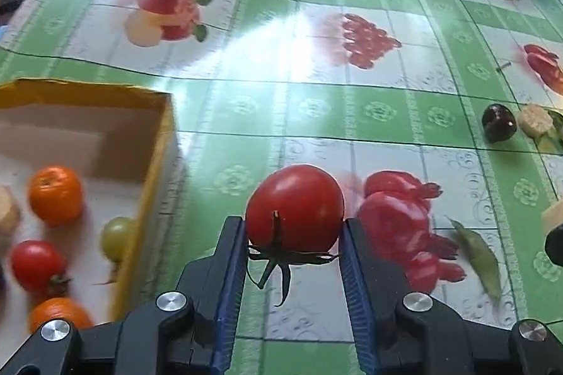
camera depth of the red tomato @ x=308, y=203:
11.2 centimeters
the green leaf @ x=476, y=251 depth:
20.9 centimeters
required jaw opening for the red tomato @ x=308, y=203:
2.9 centimeters
